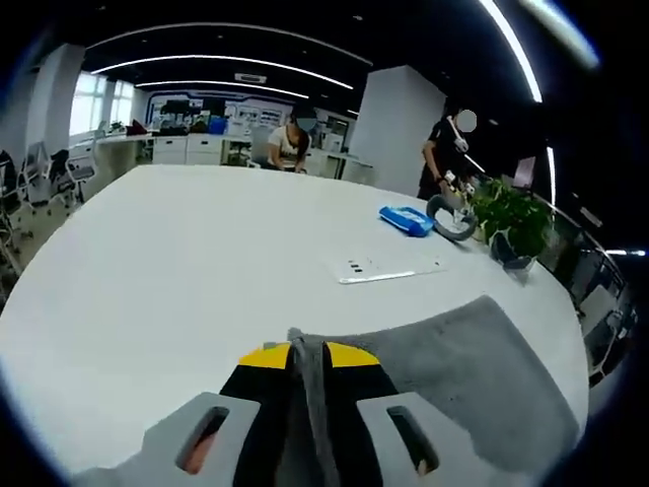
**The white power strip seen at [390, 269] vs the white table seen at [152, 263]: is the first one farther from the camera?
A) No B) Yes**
B

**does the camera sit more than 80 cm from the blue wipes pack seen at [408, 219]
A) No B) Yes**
A

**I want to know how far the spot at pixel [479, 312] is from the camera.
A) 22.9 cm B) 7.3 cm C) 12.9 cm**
A

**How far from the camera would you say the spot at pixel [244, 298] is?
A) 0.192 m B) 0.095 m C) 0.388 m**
A

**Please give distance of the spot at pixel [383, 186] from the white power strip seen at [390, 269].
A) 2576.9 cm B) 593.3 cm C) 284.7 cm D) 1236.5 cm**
C

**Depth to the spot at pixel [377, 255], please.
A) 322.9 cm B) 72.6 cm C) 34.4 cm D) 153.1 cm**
C

